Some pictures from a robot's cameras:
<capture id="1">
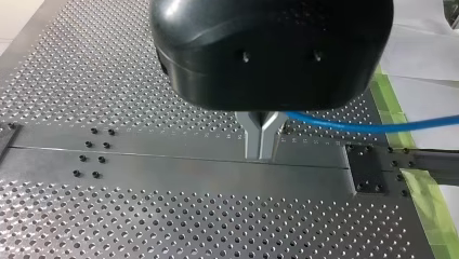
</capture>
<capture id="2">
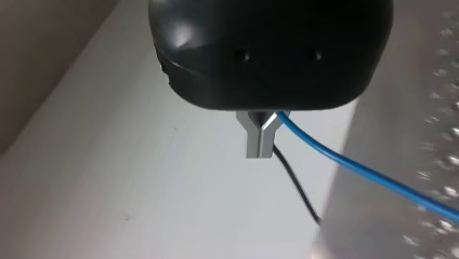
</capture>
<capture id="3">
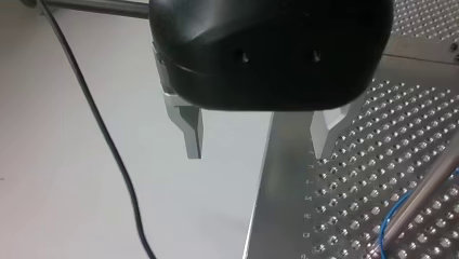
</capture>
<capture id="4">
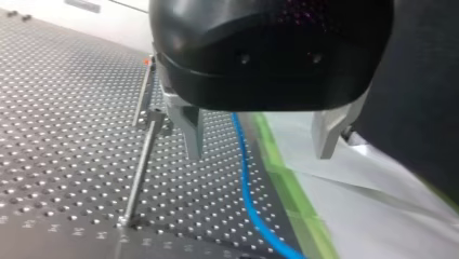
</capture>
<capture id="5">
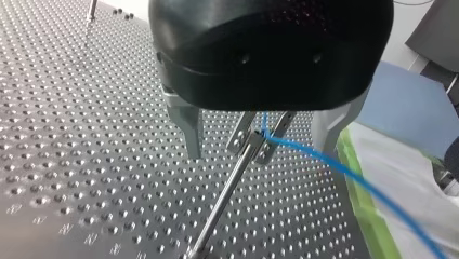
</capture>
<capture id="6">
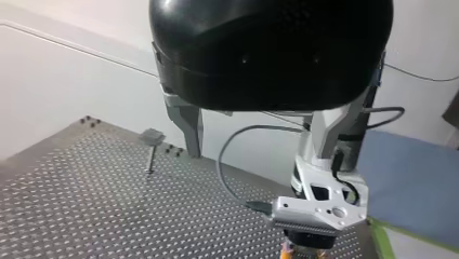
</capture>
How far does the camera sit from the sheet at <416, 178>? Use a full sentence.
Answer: The estimated depth of the sheet at <416, 178> from the camera is 109.8 cm.
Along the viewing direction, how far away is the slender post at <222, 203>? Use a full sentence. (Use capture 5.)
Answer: The slender post at <222, 203> appears at a camera distance of 25.0 cm.
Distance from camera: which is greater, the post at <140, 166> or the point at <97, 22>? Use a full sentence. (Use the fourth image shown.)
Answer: Comparing the post at <140, 166> with the point at <97, 22>, the object at greater depth is the point at <97, 22>.
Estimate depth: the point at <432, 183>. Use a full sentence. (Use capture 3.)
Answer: The distance between the camera and the point at <432, 183> comes out to 21.2 cm.
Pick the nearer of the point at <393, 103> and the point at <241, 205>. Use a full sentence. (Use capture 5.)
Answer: When the point at <393, 103> and the point at <241, 205> are compared by distance to the camera, the closer is the point at <241, 205>.
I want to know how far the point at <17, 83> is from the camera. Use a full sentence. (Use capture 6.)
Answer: Relative to the camera, the point at <17, 83> sits at a depth of 143.5 cm.
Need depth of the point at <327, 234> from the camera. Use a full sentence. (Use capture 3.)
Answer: The camera sees the point at <327, 234> at a depth of 30.1 cm.
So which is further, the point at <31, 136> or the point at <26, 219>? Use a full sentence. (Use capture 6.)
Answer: As for the point at <31, 136> and the point at <26, 219>, the farther away is the point at <31, 136>.
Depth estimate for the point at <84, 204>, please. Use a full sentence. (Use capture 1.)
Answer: The estimated depth of the point at <84, 204> from the camera is 49.2 cm.
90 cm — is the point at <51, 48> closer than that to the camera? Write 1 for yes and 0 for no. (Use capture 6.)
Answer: 0
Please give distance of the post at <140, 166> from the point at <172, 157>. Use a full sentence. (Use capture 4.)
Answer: Between the post at <140, 166> and the point at <172, 157>, the distance is 16.6 cm.
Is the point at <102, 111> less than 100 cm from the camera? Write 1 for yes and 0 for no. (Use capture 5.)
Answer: 1
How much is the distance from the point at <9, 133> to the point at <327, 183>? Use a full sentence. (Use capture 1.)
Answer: The 3D distance between the point at <9, 133> and the point at <327, 183> comes to 54.5 cm.
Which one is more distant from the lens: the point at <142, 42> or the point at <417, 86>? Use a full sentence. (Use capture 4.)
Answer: Seen from the camera, of the point at <142, 42> and the point at <417, 86> the further one is the point at <142, 42>.
